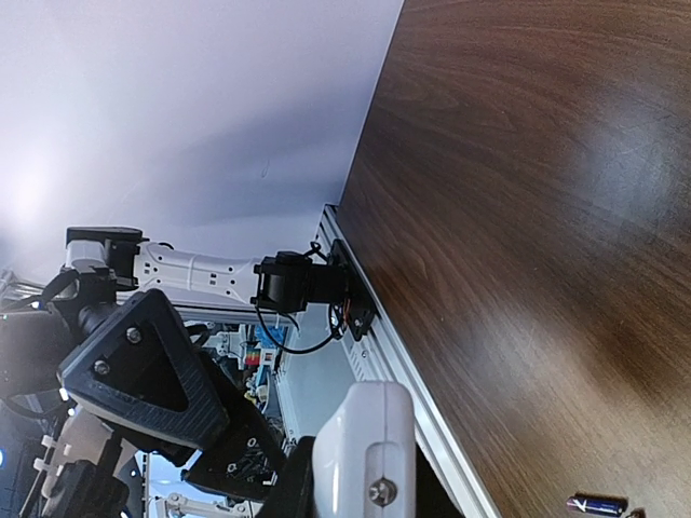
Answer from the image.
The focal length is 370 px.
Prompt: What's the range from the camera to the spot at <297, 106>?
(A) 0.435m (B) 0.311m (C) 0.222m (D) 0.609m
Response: D

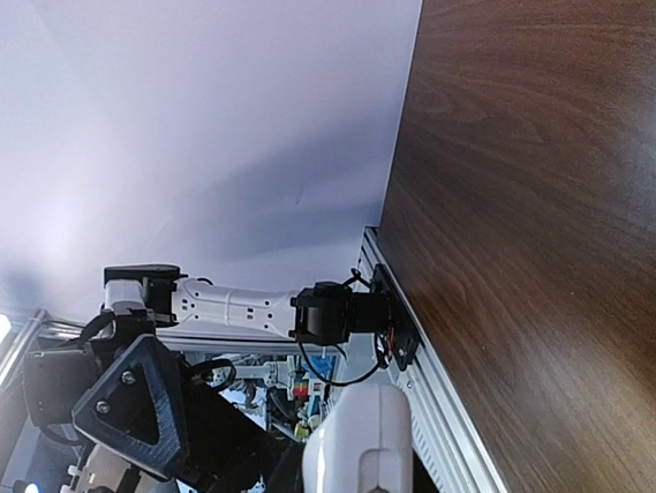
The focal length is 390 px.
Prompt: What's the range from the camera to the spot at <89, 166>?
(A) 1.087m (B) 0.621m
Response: B

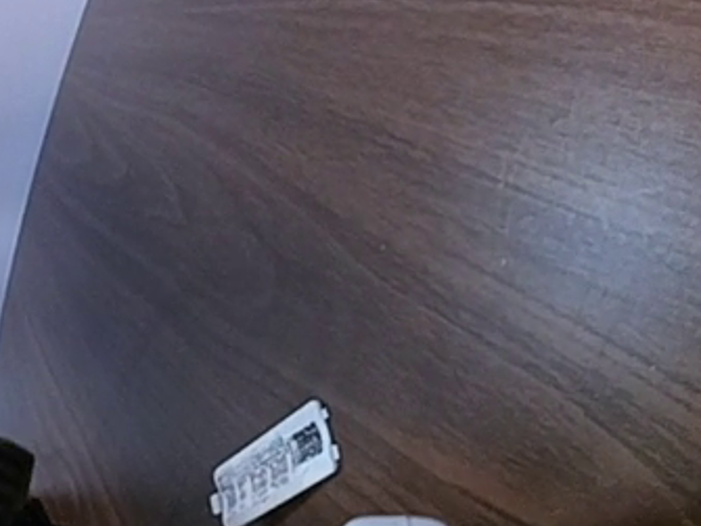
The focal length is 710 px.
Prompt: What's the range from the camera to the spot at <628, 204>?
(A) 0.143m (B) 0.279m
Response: A

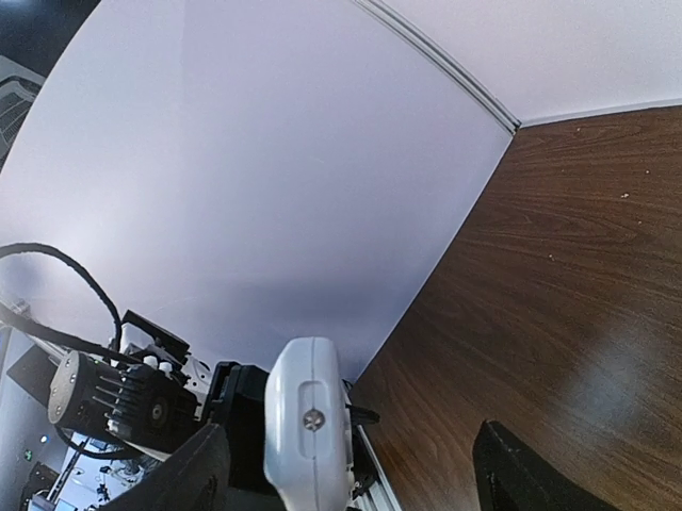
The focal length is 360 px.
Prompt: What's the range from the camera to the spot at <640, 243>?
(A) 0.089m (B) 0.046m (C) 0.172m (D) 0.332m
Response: D

